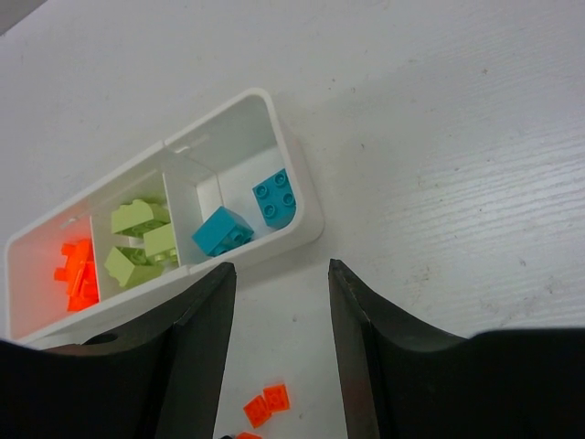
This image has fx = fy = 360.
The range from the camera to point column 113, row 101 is fifteen inches.
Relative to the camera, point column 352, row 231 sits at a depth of ten inches.
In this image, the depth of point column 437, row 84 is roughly nine inches.
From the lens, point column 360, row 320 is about three inches away.
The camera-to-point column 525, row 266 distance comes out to eight inches.
